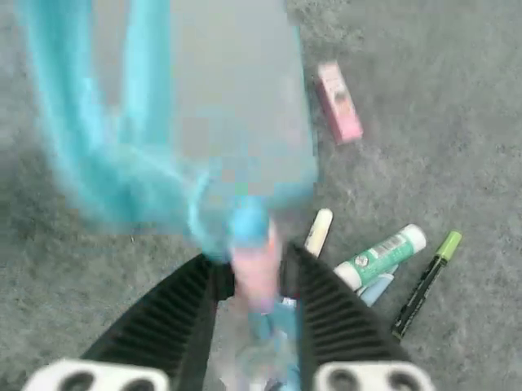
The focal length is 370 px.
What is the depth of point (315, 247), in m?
0.263
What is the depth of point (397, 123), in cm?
29.8
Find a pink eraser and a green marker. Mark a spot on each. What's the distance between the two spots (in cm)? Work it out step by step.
Pink eraser: pixel (338, 101), depth ~ 27.6 cm
Green marker: pixel (423, 281), depth ~ 28.2 cm
Gap across the image ~ 15.2 cm
Depth gap = 28.2 - 27.6 = 0.6 cm
Total distance = sqrt(gap across the image**2 + depth gap**2) = sqrt(15.2**2 + 0.6**2) = 15.2 cm
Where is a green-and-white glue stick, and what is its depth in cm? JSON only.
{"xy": [383, 257], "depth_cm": 26.3}
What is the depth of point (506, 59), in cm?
32.9
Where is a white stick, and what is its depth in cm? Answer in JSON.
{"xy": [317, 232], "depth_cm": 26.5}
